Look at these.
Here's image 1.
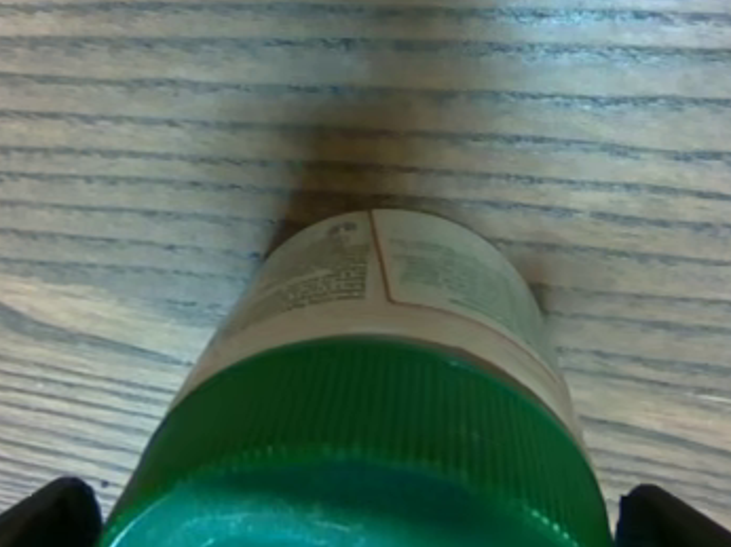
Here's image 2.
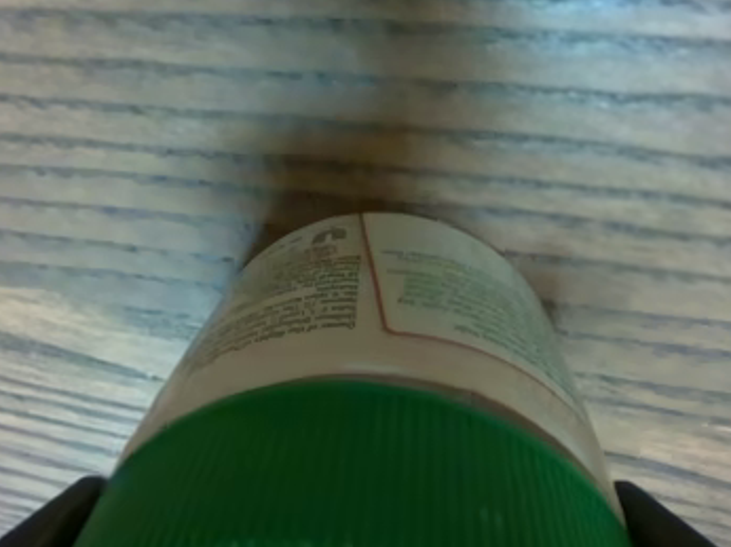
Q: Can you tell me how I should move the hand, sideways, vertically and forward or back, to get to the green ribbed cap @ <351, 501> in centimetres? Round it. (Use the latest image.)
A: The hand-frame displacement from the fingertips to the green ribbed cap @ <351, 501> is 0cm to the left, 3cm up and 3cm back.
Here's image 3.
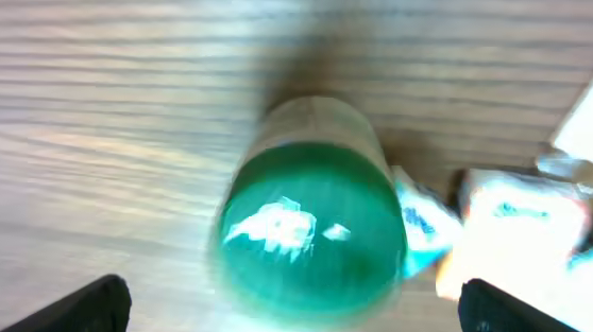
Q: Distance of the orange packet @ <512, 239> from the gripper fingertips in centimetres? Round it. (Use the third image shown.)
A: Distance from the fingertips to the orange packet @ <512, 239>: 14cm.
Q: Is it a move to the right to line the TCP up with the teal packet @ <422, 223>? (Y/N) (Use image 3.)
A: Y
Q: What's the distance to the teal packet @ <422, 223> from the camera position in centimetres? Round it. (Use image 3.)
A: In camera coordinates, the teal packet @ <422, 223> has a depth of 18cm.
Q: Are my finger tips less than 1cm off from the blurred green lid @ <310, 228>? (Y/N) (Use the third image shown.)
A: N
